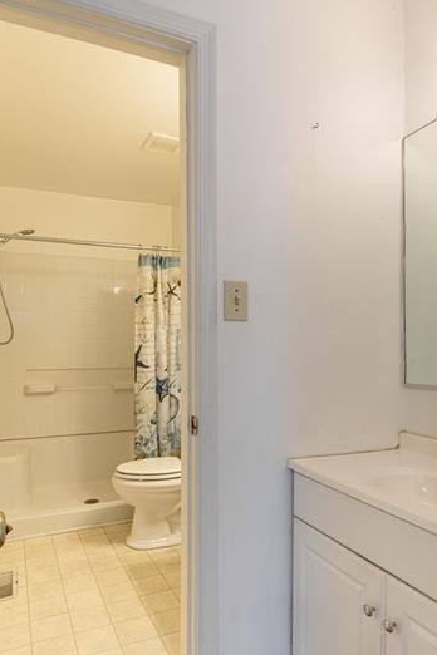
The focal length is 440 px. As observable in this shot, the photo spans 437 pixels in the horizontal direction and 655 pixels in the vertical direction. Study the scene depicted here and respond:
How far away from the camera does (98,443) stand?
3.44m

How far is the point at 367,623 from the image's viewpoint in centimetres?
111

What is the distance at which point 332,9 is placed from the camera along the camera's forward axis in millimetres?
1573

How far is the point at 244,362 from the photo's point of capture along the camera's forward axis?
1371 millimetres

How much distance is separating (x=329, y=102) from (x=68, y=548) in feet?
8.52

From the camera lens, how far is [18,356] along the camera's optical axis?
10.7 ft

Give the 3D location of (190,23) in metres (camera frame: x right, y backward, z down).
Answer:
(-0.08, -1.33, -0.87)

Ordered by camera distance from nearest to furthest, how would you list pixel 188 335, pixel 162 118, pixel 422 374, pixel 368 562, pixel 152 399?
pixel 368 562 < pixel 188 335 < pixel 422 374 < pixel 162 118 < pixel 152 399

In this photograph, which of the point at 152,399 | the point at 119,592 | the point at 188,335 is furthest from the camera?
the point at 152,399

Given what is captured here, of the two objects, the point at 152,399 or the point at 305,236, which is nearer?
the point at 305,236

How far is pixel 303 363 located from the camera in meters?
1.47

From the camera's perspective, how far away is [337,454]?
151 centimetres

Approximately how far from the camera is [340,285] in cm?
156

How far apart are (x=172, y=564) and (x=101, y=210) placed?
2670 millimetres

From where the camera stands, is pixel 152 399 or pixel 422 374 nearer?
pixel 422 374

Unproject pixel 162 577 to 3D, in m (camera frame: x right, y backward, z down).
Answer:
(-0.29, -2.19, 1.29)

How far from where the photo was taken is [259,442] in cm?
138

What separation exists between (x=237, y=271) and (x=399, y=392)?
2.58ft

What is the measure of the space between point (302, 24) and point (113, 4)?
2.05 feet

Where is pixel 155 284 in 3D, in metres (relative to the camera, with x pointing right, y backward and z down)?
(-0.44, -3.11, -0.29)

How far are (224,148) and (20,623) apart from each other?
204cm

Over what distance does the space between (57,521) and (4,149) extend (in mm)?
2335

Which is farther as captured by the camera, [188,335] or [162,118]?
[162,118]
